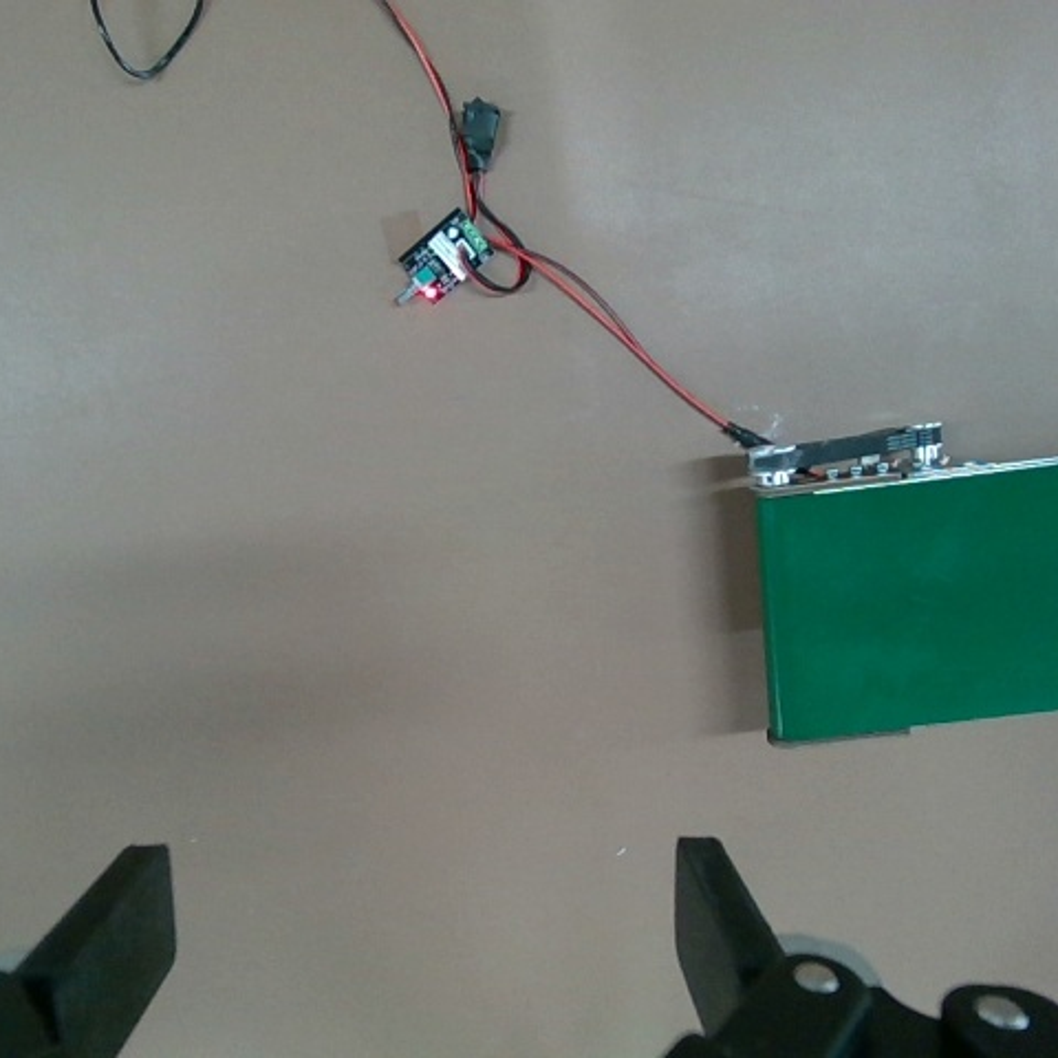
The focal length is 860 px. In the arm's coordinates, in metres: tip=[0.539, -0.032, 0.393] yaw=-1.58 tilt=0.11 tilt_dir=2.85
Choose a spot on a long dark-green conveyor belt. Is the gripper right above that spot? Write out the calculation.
Long dark-green conveyor belt: at (981, 596)
Where the gripper would land: (486, 513)
Offset right in the picture ~ 0.286 m
Offset up in the picture ~ -0.039 m
Picture right, in the arm's axes = (cos(yaw), sin(yaw)) = (cos(-1.58), sin(-1.58)) = (-0.009, -1.000)
Picture up, in the arm's axes = (-sin(yaw), cos(yaw)) = (1.000, -0.009)
Move = offset right * picture right + offset up * picture up = 0.286 * (-0.009, -1.000) + (-0.039) * (1.000, -0.009) = (-0.042, -0.286) m
Target = tip + move = (0.539, -0.032) + (-0.042, -0.286) = (0.497, -0.318) m
Distance to move = sqrt((-0.042)**2 + (-0.286)**2) = 0.289 m
Lined up (within 0.02 m)? 0.289 >= 0.02, so no
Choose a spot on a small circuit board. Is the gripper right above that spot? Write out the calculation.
Small circuit board: at (446, 256)
Where the gripper would land: (486, 513)
Offset right in the picture ~ -0.021 m
Offset up in the picture ~ 0.159 m
Picture right, in the arm's axes = (cos(yaw), sin(yaw)) = (cos(-1.58), sin(-1.58)) = (-0.009, -1.000)
Picture up, in the arm's axes = (-sin(yaw), cos(yaw)) = (1.000, -0.009)
Move = offset right * picture right + offset up * picture up = -0.021 * (-0.009, -1.000) + 0.159 * (1.000, -0.009) = (0.159, 0.020) m
Target = tip + move = (0.539, -0.032) + (0.159, 0.020) = (0.698, -0.012) m
Distance to move = sqrt(0.159**2 + 0.020**2) = 0.160 m
Lined up (within 0.02 m)? 0.160 >= 0.02, so no
